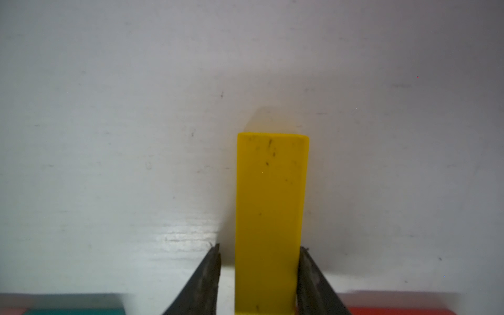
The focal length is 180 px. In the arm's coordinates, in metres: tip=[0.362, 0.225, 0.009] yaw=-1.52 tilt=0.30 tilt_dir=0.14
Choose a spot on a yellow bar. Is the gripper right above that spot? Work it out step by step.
Yellow bar: at (272, 154)
Where the gripper would land: (260, 259)
Error right in the picture ≈ 0.003 m
Error up in the picture ≈ 0.055 m
Picture right, in the arm's axes = (cos(yaw), sin(yaw)) = (cos(-1.52), sin(-1.52)) = (0.051, -0.999)
Picture up, in the arm's axes = (-sin(yaw), cos(yaw)) = (0.999, 0.051)
Move = error right × picture right + error up × picture up = 0.003 × (0.051, -0.999) + 0.055 × (0.999, 0.051) = (0.055, 0.000) m
New position = tip + move = (0.362, 0.225) + (0.055, 0.000) = (0.417, 0.225) m
Length of the move = √(0.055² + 0.000²) = 0.055 m
Lined up (within 0.02 m)? 0.055 ≥ 0.02, so no
